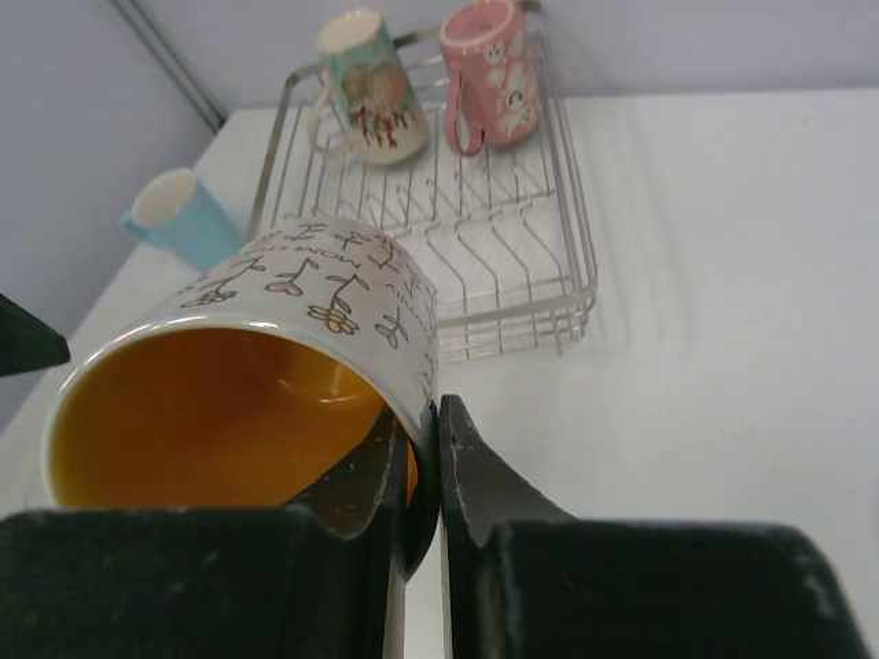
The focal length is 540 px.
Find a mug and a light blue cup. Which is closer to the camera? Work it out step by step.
Mug: at (484, 40), depth ≈ 49.8 cm
Light blue cup: at (175, 216), depth ≈ 57.5 cm
Compare the depths: 49.8 < 57.5
Closer: mug
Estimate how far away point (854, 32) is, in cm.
49.1
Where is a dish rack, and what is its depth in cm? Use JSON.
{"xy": [492, 223], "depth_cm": 56.4}
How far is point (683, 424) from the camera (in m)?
0.406
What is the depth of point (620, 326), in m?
0.465
